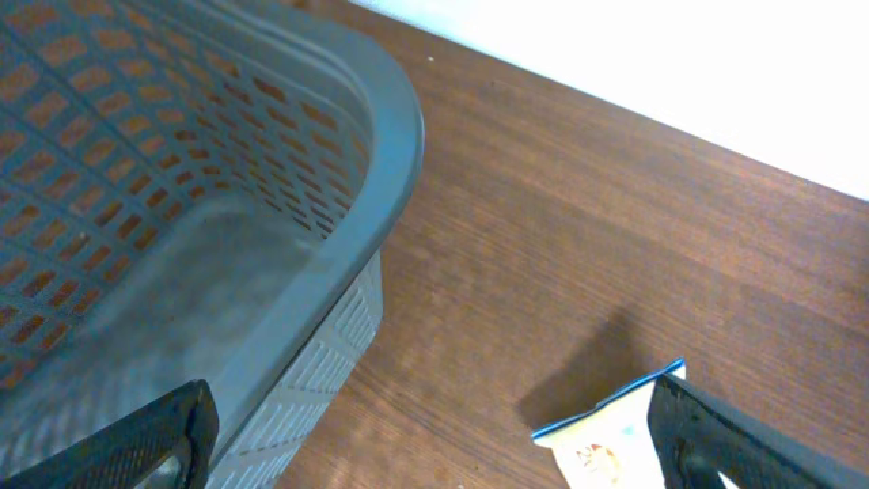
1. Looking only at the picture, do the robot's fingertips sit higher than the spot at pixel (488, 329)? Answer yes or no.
No.
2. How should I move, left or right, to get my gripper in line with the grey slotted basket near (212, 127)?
Going by the photo, left.
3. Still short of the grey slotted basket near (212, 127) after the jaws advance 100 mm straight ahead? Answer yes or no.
Yes
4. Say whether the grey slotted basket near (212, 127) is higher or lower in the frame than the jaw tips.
The grey slotted basket near (212, 127) is higher in the frame.
